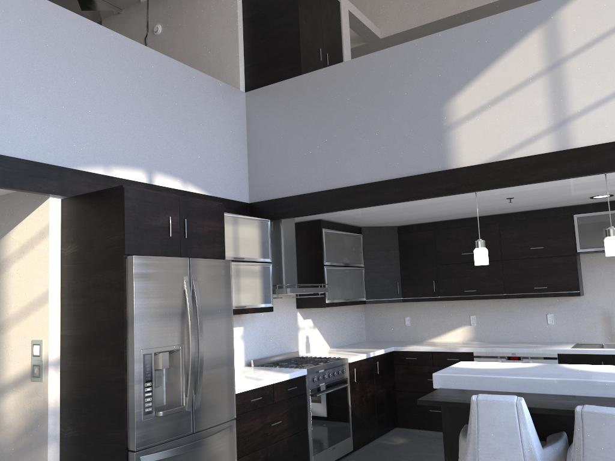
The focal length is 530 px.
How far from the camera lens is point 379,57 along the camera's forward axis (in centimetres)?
443

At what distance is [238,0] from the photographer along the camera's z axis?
5.32 m

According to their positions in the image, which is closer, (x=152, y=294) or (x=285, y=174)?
(x=152, y=294)

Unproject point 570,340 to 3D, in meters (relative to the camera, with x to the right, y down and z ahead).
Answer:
(2.77, 1.07, 5.60)

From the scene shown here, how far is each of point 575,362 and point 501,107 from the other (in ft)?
8.61

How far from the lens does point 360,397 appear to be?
5.20m

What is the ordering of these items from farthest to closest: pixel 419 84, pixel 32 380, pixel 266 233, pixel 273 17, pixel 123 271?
pixel 273 17 > pixel 266 233 > pixel 419 84 > pixel 32 380 > pixel 123 271

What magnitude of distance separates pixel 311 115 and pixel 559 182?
213cm

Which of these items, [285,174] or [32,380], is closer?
[32,380]

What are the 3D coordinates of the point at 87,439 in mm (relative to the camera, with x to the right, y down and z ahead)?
(-1295, 1186, 3141)

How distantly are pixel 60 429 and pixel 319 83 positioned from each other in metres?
3.37

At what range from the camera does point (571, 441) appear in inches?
117

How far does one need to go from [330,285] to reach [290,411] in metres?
1.63

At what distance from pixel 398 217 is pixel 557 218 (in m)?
1.60

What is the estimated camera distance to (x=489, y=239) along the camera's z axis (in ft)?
19.0

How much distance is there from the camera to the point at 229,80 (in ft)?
17.4

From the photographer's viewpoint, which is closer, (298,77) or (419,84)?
(419,84)

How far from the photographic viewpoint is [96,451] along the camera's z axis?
3.09 m

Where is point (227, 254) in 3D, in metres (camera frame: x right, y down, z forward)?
(-0.64, 0.12, 4.22)

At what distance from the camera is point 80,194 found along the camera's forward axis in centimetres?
334

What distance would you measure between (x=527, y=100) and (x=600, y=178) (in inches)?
35.9

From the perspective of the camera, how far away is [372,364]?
18.0 ft

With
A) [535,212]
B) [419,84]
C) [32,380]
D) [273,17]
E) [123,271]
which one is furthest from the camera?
[535,212]
